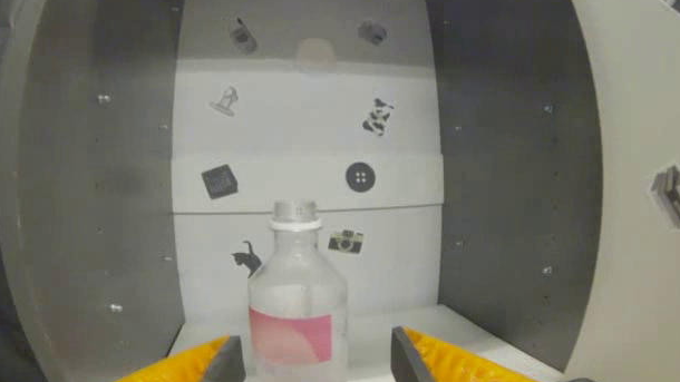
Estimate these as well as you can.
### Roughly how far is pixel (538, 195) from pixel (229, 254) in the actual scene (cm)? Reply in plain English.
I'd say 37.7 centimetres.

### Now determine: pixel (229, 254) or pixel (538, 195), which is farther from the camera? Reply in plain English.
Pixel (229, 254) is the more distant one.

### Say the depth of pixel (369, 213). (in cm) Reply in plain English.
Close to 49.0 centimetres.

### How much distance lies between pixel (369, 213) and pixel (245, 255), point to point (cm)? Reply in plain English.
About 17.9 centimetres apart.

